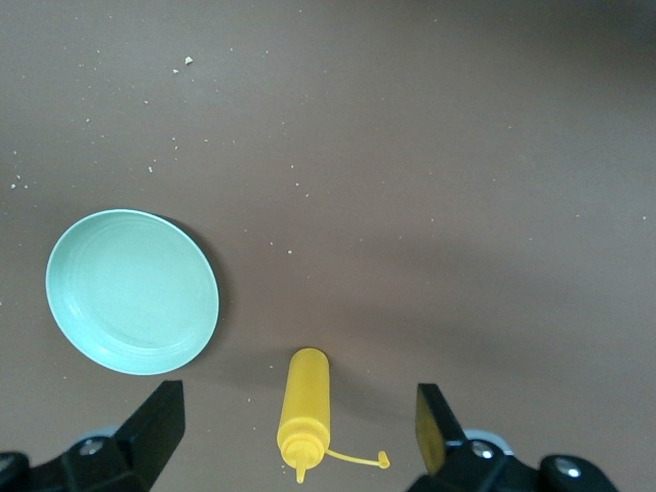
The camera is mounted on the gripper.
The yellow bottle sits 20.9 cm from the gripper's fingertips.
From the hand's current position, the mint-green plate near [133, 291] is to the left.
To be level with the mint-green plate, the gripper must still advance 30.5 cm.
